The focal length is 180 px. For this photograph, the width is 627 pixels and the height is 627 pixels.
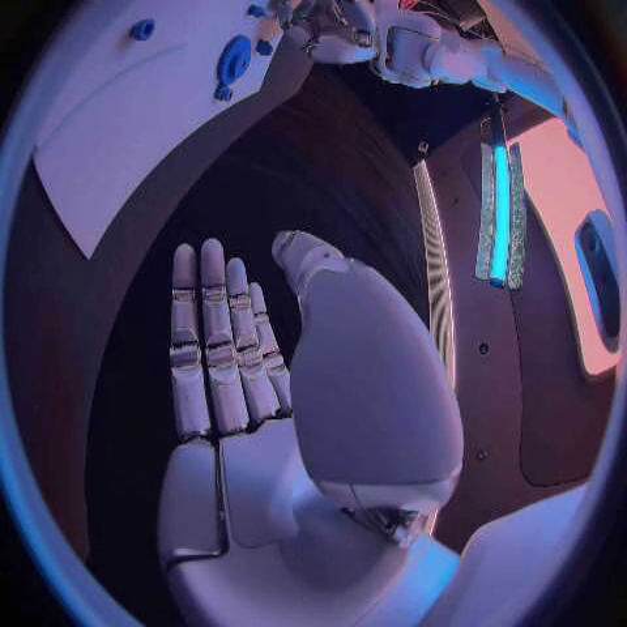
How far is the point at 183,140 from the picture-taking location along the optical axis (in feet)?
0.522

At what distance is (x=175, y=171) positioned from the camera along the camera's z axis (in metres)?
0.187

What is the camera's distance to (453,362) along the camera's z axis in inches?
47.13
